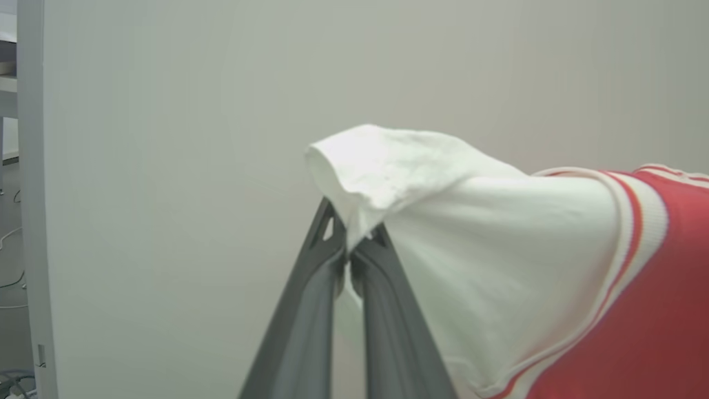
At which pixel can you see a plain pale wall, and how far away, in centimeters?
(235, 76), 32.6 centimeters

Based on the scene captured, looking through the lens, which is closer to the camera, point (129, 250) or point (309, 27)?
point (309, 27)

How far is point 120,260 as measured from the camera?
402mm

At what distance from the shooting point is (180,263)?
0.403m

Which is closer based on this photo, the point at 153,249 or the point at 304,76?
the point at 304,76

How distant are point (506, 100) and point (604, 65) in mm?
110

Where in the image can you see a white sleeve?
[442, 213]

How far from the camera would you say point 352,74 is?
0.329 metres

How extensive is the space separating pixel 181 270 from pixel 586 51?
0.516m

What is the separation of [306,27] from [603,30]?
0.991ft

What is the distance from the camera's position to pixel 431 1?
31.2cm

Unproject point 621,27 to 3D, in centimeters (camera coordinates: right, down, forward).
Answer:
(27.6, -17.7, 34.2)

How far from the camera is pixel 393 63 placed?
0.327 m

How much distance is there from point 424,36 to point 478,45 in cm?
5.6

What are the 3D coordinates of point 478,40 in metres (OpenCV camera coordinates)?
(0.123, -0.158, 0.328)

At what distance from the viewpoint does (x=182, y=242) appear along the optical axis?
15.77 inches

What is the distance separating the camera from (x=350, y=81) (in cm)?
33.2

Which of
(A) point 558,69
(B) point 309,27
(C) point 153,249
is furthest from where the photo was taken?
(C) point 153,249

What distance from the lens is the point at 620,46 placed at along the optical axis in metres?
0.349

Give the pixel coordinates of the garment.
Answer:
[649,324]
